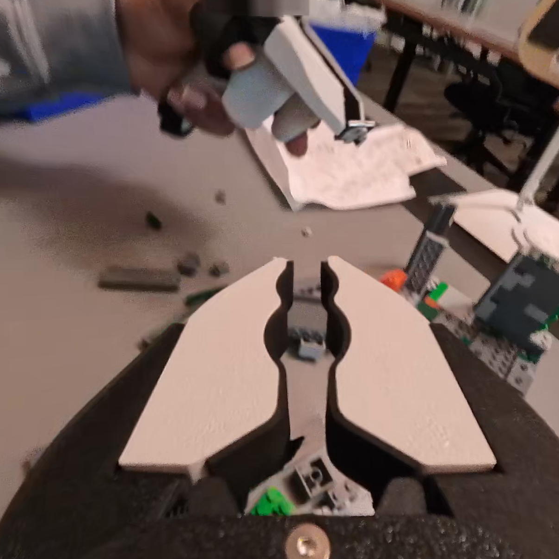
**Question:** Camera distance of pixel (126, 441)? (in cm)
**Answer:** About 6.9 cm from the camera.

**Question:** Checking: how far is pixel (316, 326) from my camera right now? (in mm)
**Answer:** The camera is 268 mm from pixel (316, 326).

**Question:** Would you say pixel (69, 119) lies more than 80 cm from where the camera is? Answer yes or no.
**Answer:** no

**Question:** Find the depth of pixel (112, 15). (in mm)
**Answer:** Around 235 mm.

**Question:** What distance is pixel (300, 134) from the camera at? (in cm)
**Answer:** That's 23.8 cm.

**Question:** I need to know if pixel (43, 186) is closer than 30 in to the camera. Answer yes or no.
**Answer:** yes

